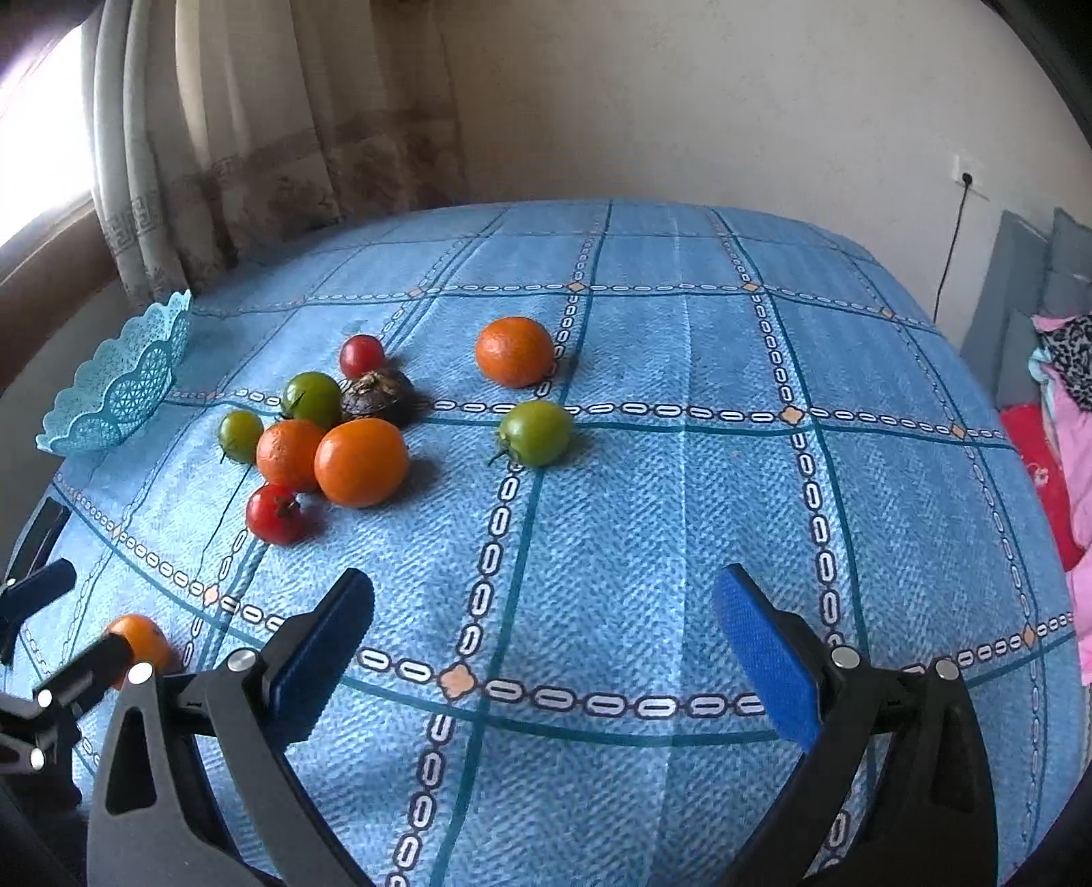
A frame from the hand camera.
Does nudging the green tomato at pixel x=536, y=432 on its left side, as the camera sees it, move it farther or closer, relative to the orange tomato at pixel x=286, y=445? farther
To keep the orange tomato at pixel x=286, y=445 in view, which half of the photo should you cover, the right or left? right
